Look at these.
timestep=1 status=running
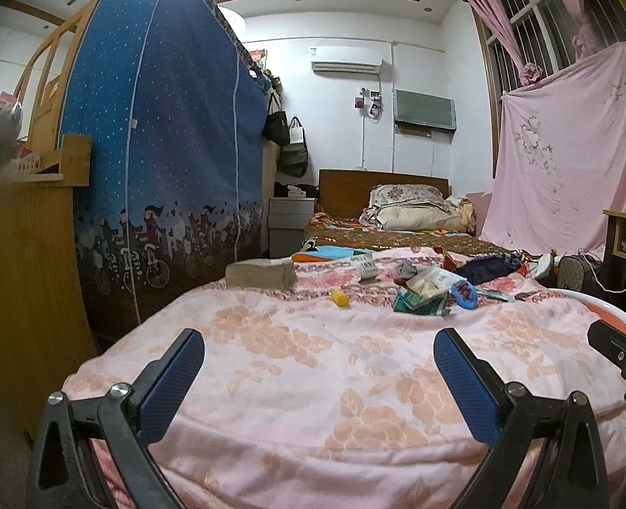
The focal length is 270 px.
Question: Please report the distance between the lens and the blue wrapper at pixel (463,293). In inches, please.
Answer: 11.6

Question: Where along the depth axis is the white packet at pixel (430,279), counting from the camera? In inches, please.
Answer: 13.7

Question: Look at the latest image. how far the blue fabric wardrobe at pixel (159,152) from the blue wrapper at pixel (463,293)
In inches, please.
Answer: 34.9

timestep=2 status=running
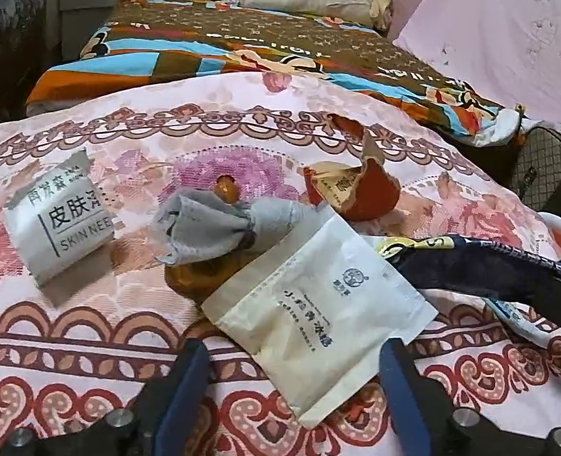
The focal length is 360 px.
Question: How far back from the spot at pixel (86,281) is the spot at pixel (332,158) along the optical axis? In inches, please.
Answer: 4.2

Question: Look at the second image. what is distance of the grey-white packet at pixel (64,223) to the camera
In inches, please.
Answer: 4.5

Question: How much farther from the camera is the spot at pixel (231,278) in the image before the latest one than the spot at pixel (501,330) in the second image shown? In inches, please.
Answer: 9.0

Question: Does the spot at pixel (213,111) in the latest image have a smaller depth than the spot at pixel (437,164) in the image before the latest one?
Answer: yep

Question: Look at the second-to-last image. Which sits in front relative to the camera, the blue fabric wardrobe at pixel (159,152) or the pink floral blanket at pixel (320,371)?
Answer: pink floral blanket

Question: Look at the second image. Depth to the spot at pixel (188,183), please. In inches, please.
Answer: 7.2

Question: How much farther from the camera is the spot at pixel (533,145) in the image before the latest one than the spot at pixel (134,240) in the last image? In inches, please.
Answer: 44.1

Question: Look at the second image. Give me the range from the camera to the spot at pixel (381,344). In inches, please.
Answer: 4.8

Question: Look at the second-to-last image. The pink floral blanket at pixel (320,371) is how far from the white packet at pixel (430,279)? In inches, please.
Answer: 9.3

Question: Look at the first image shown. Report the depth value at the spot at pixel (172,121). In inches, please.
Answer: 29.5

